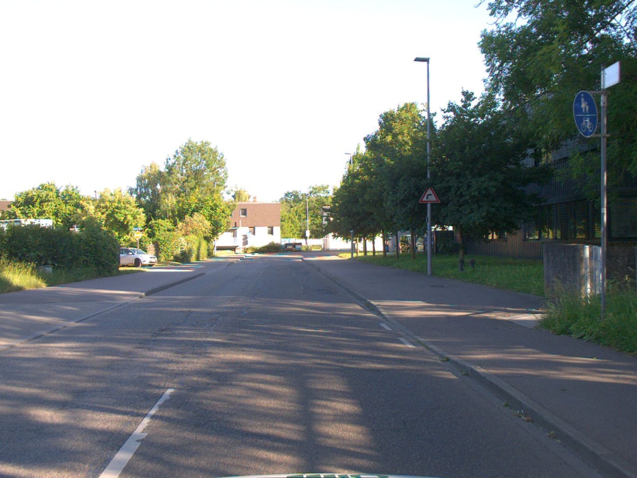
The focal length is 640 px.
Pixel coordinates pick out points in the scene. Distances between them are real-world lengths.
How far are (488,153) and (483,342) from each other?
17637 mm

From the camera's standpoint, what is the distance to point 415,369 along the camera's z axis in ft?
24.9

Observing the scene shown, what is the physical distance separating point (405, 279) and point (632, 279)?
44.7ft

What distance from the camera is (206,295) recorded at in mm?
17562

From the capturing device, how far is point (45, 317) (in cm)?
1287

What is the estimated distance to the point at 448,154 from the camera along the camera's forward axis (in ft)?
89.2

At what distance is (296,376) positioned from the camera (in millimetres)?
7105

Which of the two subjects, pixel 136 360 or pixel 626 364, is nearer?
pixel 626 364

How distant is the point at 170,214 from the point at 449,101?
161 ft

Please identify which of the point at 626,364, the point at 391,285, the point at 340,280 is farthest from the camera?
the point at 340,280

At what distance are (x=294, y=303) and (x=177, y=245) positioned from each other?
4092 cm

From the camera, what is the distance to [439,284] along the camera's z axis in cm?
1983

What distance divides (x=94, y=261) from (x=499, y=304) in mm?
20698

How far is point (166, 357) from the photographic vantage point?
322 inches

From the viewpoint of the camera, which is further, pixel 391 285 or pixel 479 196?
pixel 479 196

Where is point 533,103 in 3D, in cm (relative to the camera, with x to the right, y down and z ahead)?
(701, -420, 2110)

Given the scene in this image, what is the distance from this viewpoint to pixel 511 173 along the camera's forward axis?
26.2m

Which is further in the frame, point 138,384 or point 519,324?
point 519,324

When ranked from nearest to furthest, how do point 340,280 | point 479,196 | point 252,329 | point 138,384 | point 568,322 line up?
1. point 138,384
2. point 568,322
3. point 252,329
4. point 340,280
5. point 479,196

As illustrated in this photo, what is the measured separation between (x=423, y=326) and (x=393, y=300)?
357 centimetres

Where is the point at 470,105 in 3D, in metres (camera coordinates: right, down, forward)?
(6.55, -5.48, 27.77)

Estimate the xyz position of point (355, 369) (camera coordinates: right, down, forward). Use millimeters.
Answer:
(425, 1446, 7490)

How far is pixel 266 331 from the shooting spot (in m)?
10.4
